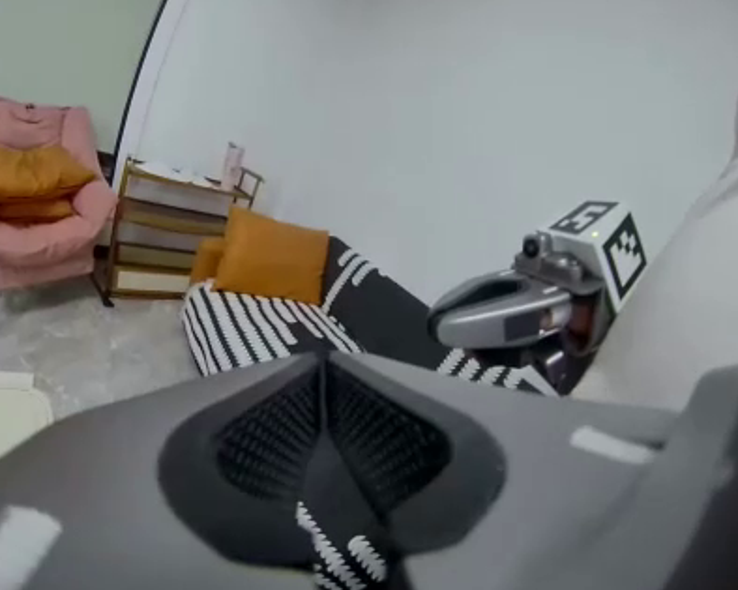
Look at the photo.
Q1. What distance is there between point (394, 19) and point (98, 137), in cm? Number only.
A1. 183.0

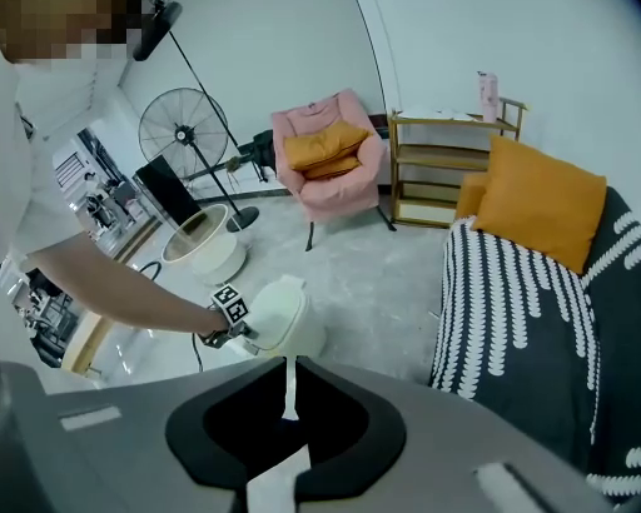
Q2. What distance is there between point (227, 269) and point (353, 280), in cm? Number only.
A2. 88.7

